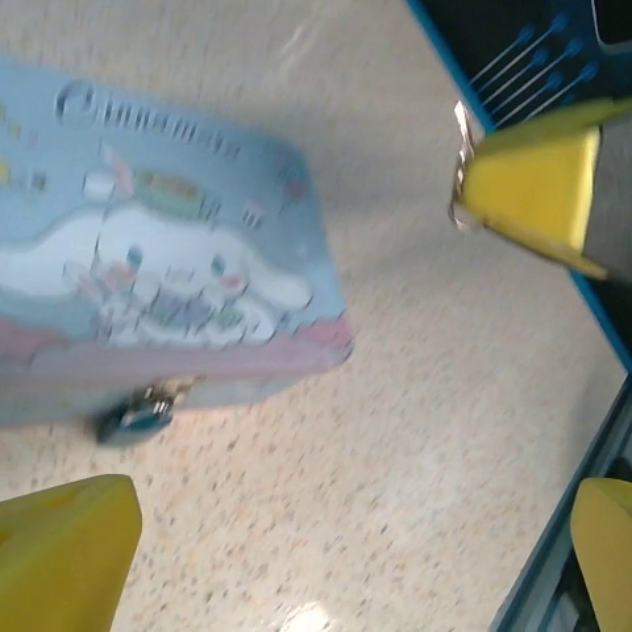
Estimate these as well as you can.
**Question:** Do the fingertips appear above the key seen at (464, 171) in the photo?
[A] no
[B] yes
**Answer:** A

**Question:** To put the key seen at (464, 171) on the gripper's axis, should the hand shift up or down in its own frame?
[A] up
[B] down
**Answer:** A

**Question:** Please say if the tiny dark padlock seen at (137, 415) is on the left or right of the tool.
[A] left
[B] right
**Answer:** A

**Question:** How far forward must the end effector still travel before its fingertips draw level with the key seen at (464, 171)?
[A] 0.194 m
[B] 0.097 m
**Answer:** B

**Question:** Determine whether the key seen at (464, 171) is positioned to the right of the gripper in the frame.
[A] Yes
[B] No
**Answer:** A

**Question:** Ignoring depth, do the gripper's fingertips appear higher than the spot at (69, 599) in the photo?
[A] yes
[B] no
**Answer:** A

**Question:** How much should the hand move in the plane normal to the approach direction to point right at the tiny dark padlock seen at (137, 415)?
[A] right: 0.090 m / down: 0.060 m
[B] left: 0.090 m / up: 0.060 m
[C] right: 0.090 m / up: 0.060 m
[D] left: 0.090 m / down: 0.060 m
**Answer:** D

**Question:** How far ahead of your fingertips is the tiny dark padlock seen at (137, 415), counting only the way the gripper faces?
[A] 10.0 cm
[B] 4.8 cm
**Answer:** A

